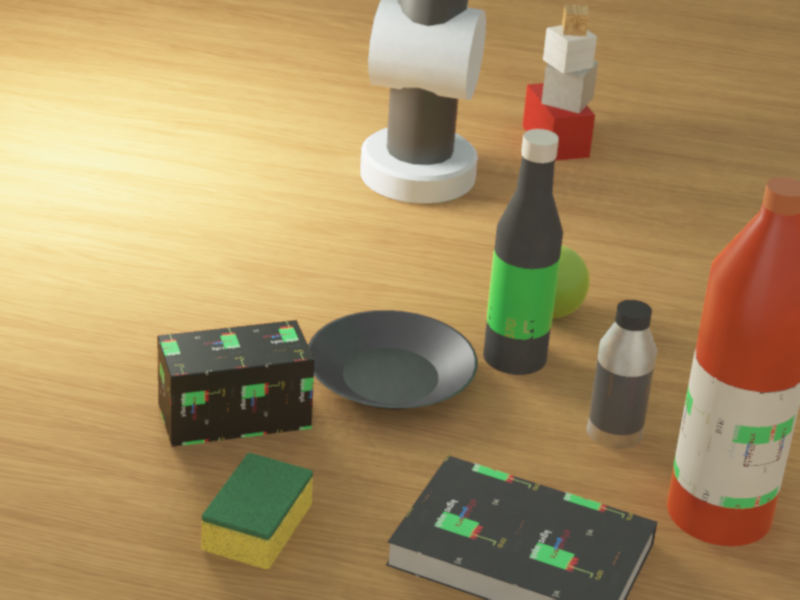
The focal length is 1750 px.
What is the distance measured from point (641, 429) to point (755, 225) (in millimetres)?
283

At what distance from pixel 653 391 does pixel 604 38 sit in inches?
30.95

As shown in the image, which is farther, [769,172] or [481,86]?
[481,86]

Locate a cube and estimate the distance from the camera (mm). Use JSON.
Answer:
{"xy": [575, 20], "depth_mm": 1913}

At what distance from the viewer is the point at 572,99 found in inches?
76.79

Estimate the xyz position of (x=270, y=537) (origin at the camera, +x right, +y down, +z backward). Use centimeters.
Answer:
(-10.0, 18.3, -134.9)

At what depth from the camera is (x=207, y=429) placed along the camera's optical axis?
1.490 metres

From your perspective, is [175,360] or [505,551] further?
[175,360]

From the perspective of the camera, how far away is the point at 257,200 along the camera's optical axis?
1.854 metres

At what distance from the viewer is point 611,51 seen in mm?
2232

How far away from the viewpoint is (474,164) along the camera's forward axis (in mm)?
1886

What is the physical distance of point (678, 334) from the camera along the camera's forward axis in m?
1.687

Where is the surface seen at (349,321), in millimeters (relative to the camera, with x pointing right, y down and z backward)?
(-47, 20, -1631)

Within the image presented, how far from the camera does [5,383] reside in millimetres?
1552

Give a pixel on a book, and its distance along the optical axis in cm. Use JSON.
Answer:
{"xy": [518, 539], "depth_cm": 137.8}

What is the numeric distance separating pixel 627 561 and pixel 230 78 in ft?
3.120

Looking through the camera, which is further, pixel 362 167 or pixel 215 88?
pixel 215 88

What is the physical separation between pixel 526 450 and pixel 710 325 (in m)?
0.243

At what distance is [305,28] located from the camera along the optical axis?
2233mm
